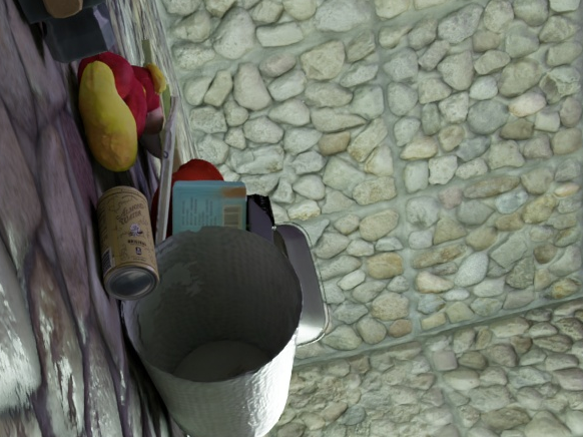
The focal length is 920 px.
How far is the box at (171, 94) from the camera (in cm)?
116.0
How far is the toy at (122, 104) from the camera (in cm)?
74.7
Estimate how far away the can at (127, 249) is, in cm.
65.2
